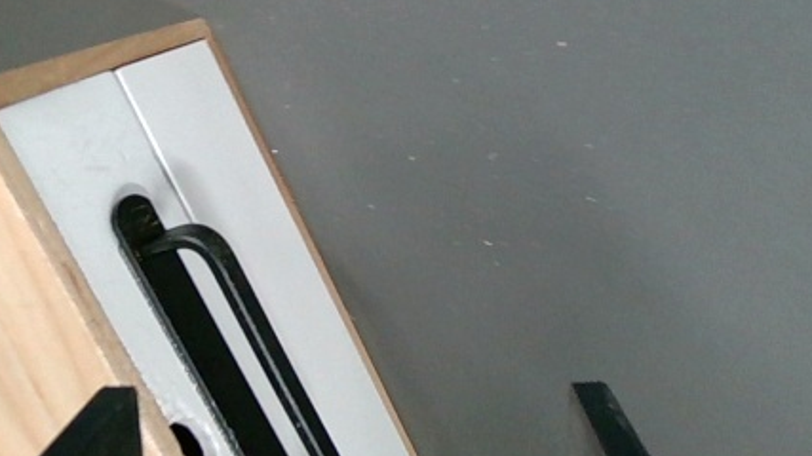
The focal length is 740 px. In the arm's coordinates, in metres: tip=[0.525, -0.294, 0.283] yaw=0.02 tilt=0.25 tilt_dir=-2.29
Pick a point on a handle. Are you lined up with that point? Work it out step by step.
Handle: at (154, 246)
Going straight down, the gripper lands at: (466, 131)
Offset right in the image: about -0.115 m
Offset up in the image: about -0.013 m
Image right, in the arm's axes = (cos(yaw), sin(yaw)) = (cos(0.02), sin(0.02)) = (1.000, 0.020)
Image up, in the arm's axes = (-sin(yaw), cos(yaw)) = (-0.020, 1.000)
Move = offset right * image right + offset up * image up = -0.115 * (1.000, 0.020) + (-0.013) * (-0.020, 1.000) = (-0.115, -0.015) m
Target = tip + move = (0.525, -0.294) + (-0.115, -0.015) = (0.410, -0.309) m
Length of the move = sqrt((-0.115)^2 + (-0.015)^2) = 0.116 m
Lined up (within 0.02 m)? 0.116 >= 0.02, so no
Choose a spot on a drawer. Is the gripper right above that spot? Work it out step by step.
Drawer: at (154, 128)
Going straight down, the gripper lands at: (466, 131)
Offset right in the image: about -0.139 m
Offset up in the image: about 0.025 m
Image right, in the arm's axes = (cos(yaw), sin(yaw)) = (cos(0.02), sin(0.02)) = (1.000, 0.020)
Image up, in the arm's axes = (-sin(yaw), cos(yaw)) = (-0.020, 1.000)
Move = offset right * image right + offset up * image up = -0.139 * (1.000, 0.020) + 0.025 * (-0.020, 1.000) = (-0.140, 0.022) m
Target = tip + move = (0.525, -0.294) + (-0.140, 0.022) = (0.385, -0.272) m
Length of the move = sqrt((-0.140)^2 + 0.022^2) = 0.142 m
Lined up (within 0.02 m)? 0.142 >= 0.02, so no
